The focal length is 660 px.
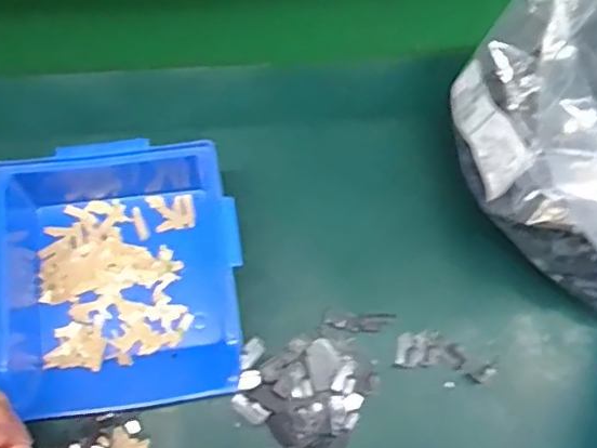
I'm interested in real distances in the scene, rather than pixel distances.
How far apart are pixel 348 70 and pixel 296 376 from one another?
0.687 feet

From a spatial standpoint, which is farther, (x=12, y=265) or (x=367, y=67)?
(x=367, y=67)

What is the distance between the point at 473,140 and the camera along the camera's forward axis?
367 millimetres

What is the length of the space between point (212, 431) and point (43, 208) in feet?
0.55

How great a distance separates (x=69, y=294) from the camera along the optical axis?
1.266 feet

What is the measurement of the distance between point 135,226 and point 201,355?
0.09 metres

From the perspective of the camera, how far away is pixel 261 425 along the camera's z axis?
1.231ft

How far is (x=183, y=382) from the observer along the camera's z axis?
0.36 m

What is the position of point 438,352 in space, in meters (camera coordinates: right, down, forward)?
(0.083, 0.077, 0.398)

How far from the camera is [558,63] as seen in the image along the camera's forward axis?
32.4cm

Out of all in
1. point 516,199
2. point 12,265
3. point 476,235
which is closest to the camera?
point 516,199

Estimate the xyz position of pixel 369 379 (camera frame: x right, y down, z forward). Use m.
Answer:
(0.042, 0.091, 0.390)

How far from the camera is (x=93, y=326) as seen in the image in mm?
384

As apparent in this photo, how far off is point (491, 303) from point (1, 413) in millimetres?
290

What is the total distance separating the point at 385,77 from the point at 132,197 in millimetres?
189

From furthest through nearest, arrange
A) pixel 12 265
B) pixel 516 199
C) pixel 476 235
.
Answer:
pixel 476 235, pixel 12 265, pixel 516 199

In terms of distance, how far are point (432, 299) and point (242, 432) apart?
146 mm

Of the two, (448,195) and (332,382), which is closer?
(332,382)

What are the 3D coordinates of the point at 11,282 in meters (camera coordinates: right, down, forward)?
(-0.170, 0.035, 0.382)

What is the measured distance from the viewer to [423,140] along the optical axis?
0.45 meters

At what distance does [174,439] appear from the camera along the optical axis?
1.224 ft

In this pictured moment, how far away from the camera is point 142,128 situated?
0.43 metres

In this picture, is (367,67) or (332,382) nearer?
(332,382)
